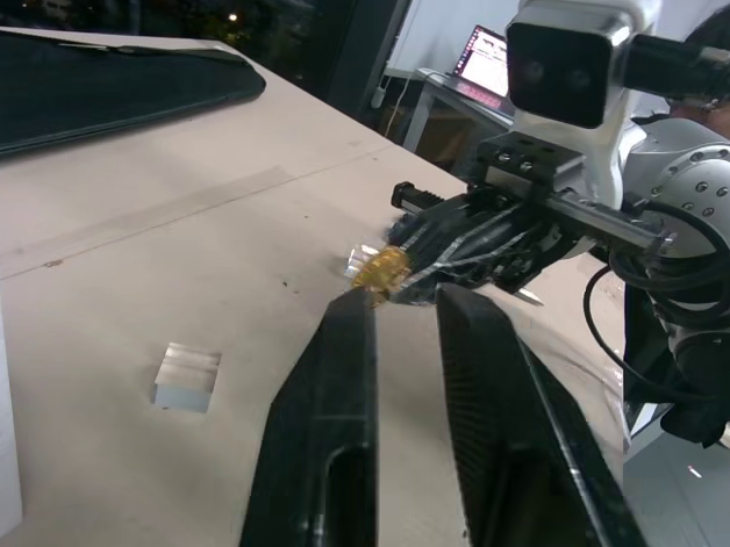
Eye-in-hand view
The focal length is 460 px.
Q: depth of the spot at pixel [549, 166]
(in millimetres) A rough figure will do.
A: 173
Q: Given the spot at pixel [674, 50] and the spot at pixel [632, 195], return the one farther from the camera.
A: spot at pixel [632, 195]
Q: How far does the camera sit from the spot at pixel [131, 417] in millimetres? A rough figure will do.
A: 223
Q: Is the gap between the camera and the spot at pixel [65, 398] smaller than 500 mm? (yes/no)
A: yes
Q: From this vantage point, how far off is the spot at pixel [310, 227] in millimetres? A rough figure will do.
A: 427
